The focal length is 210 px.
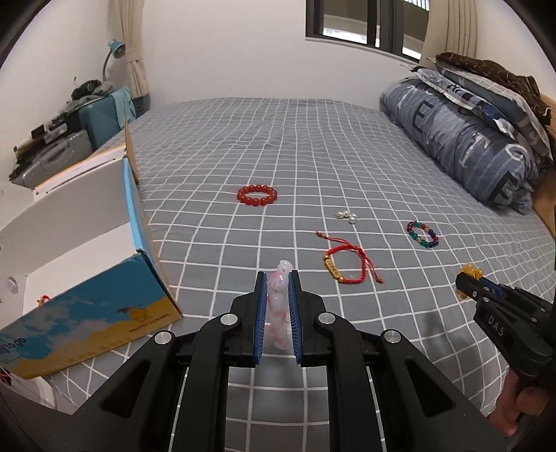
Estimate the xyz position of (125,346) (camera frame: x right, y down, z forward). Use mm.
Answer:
(-174, 136, 173)

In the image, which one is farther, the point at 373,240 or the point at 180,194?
the point at 180,194

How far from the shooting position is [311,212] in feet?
1.192

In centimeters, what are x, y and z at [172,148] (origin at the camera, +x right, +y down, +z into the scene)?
(-34.9, -26.8, 62.8)

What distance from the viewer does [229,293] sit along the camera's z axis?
241 mm

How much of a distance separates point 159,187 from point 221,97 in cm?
88.0

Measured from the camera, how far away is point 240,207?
0.370 metres

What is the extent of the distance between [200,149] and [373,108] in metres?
1.015

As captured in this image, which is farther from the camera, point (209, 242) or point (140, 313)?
point (209, 242)

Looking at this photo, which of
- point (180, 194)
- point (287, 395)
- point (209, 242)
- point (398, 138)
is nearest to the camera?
point (287, 395)

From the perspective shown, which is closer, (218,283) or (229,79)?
(218,283)

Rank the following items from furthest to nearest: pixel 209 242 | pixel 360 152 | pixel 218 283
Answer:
pixel 360 152 > pixel 209 242 > pixel 218 283

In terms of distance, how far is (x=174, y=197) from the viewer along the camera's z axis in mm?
388

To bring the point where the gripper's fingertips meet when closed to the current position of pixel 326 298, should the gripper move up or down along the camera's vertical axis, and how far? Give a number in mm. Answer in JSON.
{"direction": "down", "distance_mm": 48}

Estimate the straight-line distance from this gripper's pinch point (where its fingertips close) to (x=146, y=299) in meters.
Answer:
0.126

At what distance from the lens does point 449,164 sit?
557 millimetres

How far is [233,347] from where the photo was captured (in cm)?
6.4

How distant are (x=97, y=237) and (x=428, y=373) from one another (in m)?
0.446

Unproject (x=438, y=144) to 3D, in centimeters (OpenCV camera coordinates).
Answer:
(61.1, -31.6, 58.8)

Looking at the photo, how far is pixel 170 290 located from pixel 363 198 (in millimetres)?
384

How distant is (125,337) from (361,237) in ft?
1.150

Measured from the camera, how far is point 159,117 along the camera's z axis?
89.7cm

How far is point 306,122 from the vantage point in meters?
0.832

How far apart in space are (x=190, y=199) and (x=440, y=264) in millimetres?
464

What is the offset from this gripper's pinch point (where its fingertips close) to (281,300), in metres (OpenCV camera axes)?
(0.003, 0.006, -0.013)

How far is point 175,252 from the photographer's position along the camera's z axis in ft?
0.926

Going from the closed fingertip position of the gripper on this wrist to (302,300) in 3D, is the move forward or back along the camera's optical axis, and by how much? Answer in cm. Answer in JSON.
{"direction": "back", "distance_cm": 4.3}
